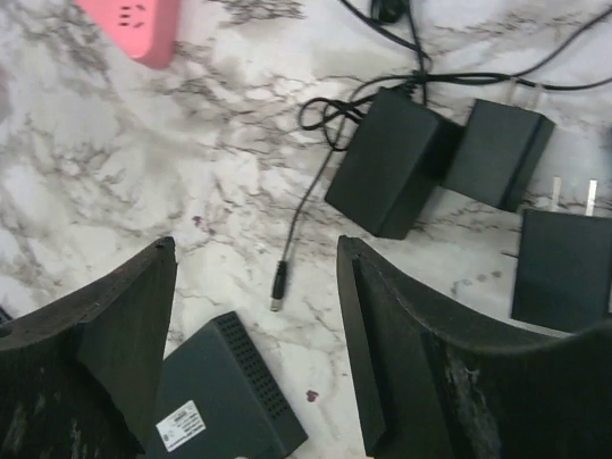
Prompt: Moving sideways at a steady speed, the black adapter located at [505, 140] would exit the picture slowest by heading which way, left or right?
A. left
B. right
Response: A.

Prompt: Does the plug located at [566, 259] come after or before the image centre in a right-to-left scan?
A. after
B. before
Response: B.

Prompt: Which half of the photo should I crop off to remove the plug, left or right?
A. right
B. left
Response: A.

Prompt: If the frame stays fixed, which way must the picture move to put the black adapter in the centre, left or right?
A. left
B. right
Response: A.

